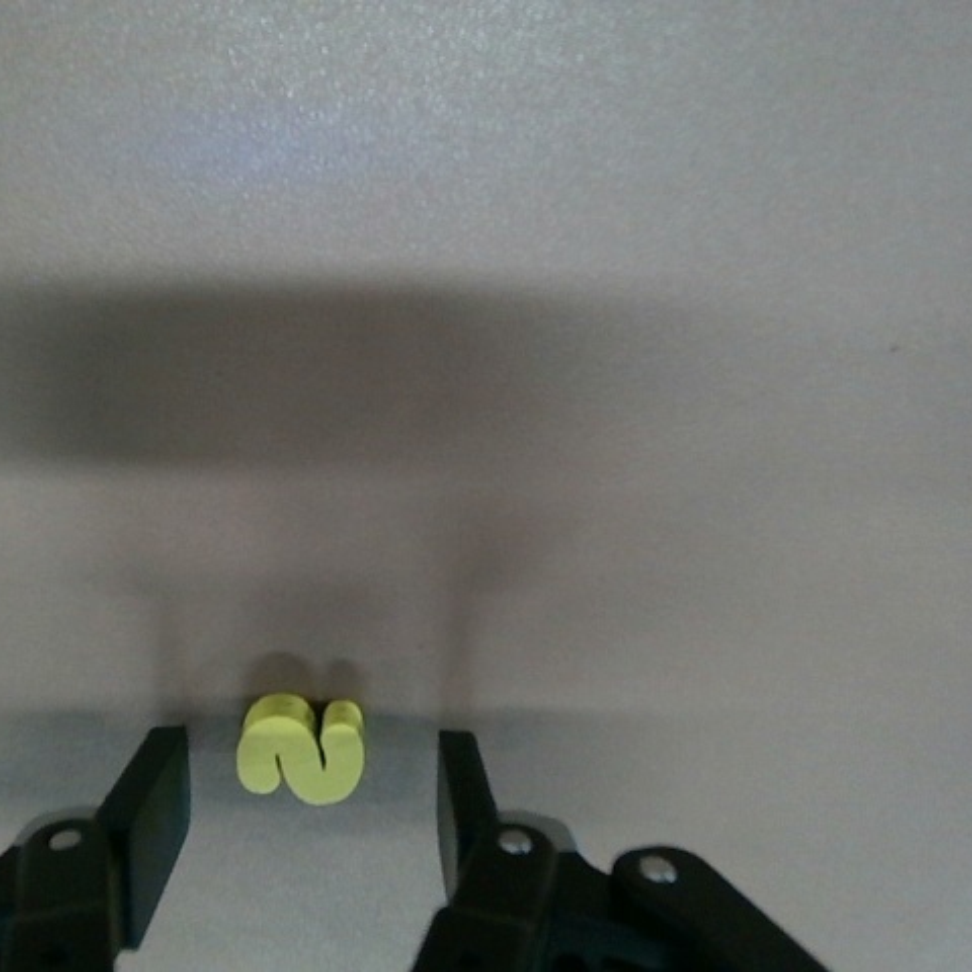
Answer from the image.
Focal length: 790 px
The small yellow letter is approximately 0.9 in in width.
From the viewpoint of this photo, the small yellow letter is 5.9 in away.
